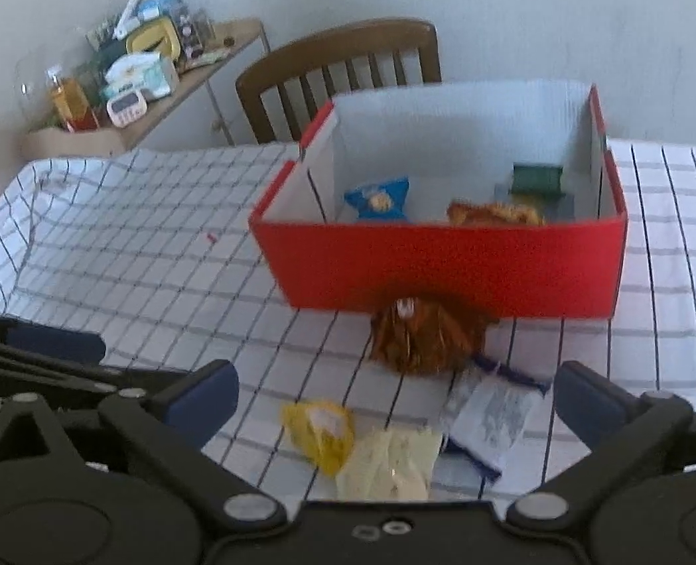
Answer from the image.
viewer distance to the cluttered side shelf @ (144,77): 0.929 m
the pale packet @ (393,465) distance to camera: 0.279 m
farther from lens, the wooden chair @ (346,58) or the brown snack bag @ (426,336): the wooden chair
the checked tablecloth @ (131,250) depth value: 0.613 m
